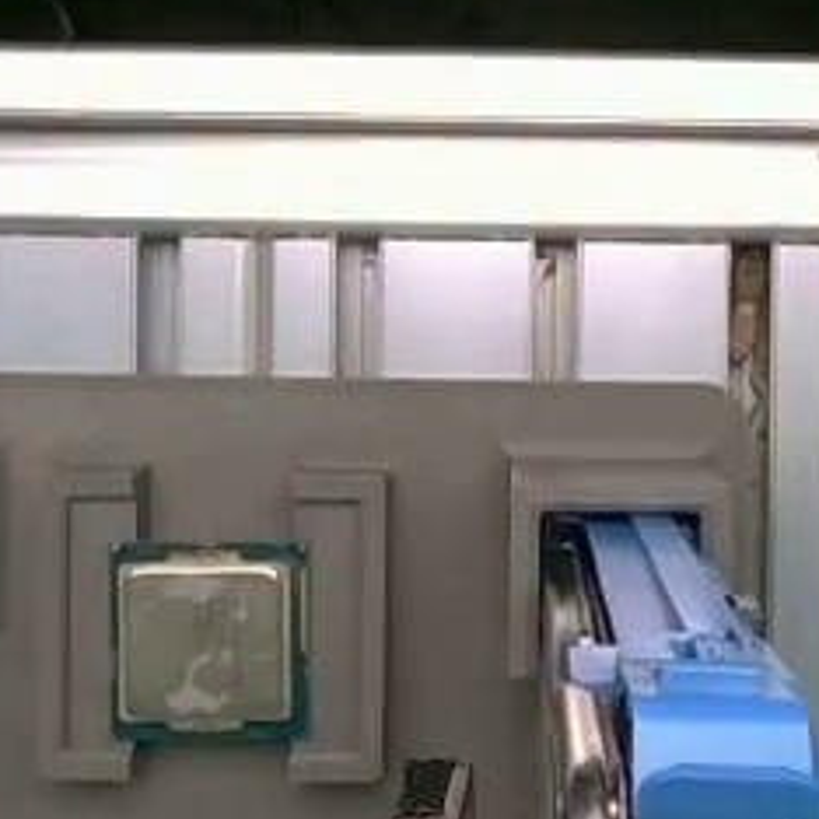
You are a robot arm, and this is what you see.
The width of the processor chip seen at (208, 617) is 3.5 cm.
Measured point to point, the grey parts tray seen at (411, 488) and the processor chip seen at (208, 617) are 4.4 cm apart.
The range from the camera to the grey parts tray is 27.0 cm.
